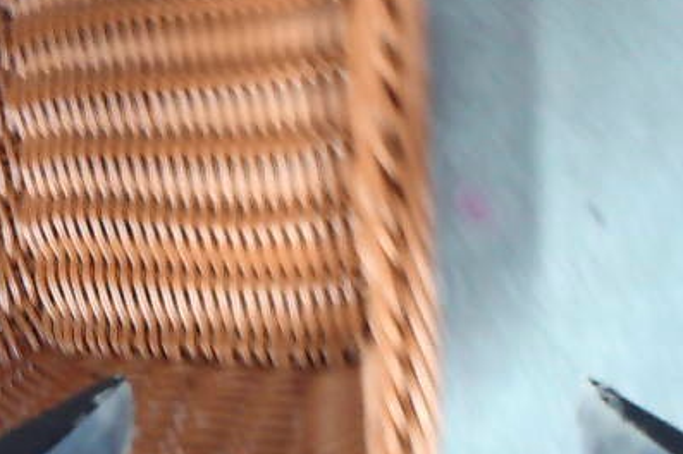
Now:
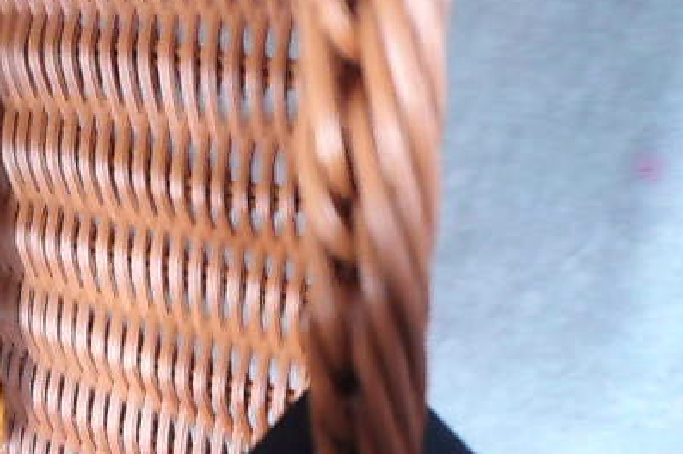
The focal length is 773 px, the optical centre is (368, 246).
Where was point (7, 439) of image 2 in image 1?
out of view
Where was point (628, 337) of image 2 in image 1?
[499, 412]
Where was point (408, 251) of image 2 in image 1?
moved
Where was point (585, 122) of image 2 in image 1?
hidden
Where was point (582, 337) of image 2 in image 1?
[445, 420]
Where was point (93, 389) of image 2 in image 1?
out of view
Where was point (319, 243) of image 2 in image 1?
moved
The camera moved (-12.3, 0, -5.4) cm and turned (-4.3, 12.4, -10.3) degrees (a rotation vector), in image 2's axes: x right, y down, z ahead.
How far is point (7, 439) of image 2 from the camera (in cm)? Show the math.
Same point in image 1: out of view, so can't triangulate
Depth: about 21.8 cm
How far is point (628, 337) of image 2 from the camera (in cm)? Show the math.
Same point in image 1: (499, 412)
Lens distortion: small
Corrected for the turn = (499, 412) rotated by (4.3, -12.4, 10.3) degrees = (305, 356)
Disparity in x = 305 - 628 = -323 px
Pixels from centre = 305 - 368 = -63 px
Depth = (focal length * move right - pixels from centre * move ahead) / disparity = (773 * (-12.3) - (-63) * (-5.4)) / (-323) = (-9507.9 - 340.2) / (-323) = -9848.1 / (-323) = 30.5 cm
